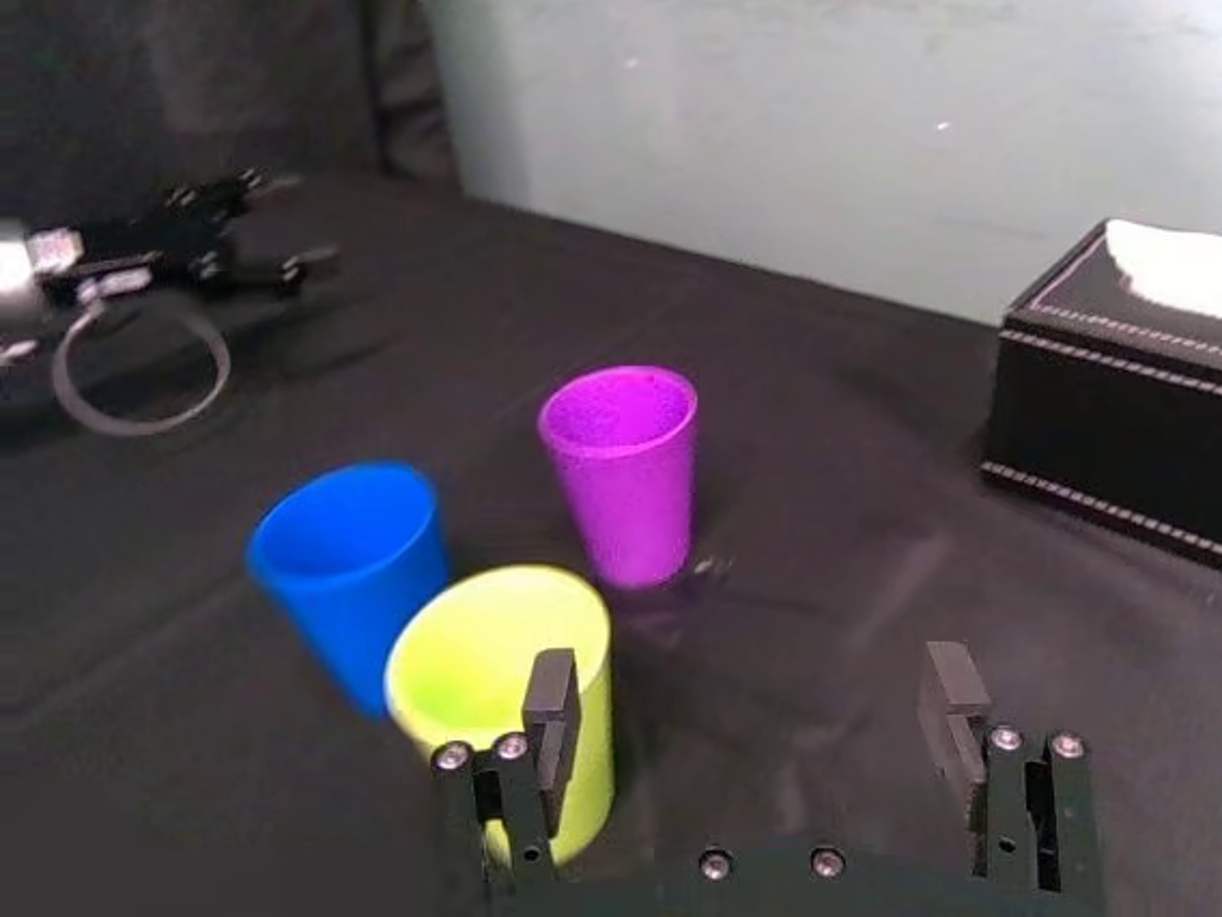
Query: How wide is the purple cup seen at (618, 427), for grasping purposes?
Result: 5.4cm
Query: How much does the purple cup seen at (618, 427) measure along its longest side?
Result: 9.7cm
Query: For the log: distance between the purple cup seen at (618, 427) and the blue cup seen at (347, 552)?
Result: 12.7cm
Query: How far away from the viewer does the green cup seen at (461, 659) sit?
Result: 27.2cm
